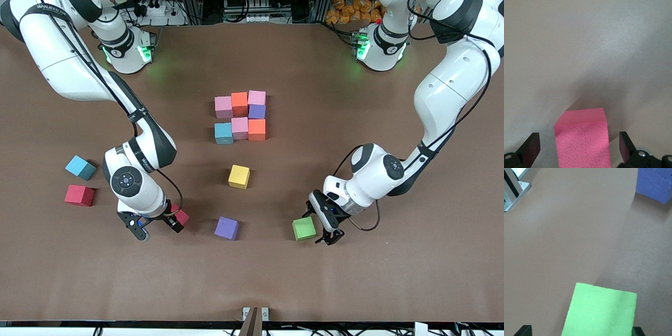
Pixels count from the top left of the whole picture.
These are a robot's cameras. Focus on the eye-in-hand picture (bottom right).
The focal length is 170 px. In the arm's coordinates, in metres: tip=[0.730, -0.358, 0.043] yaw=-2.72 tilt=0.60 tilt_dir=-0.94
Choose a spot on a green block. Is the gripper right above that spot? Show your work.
Green block: pixel (600, 324)
Going straight down, the gripper lands at: (582, 335)
Error right in the picture ≈ 0.020 m
Error up in the picture ≈ 0.006 m
Picture right, in the arm's axes = (cos(yaw), sin(yaw)) = (cos(-2.72), sin(-2.72)) = (-0.912, -0.409)
Picture up, in the arm's axes = (-sin(yaw), cos(yaw)) = (0.409, -0.912)
Move = error right · picture right + error up · picture up = 0.020 · (-0.912, -0.409) + 0.006 · (0.409, -0.912) = (-0.016, -0.014) m
Goal = tip + move = (0.730, -0.358) + (-0.016, -0.014) = (0.714, -0.372) m
Distance to move = √((-0.016)² + (-0.014)²) = 0.021 m
Lined up (within 0.02 m)? 0.021 ≥ 0.02, so no
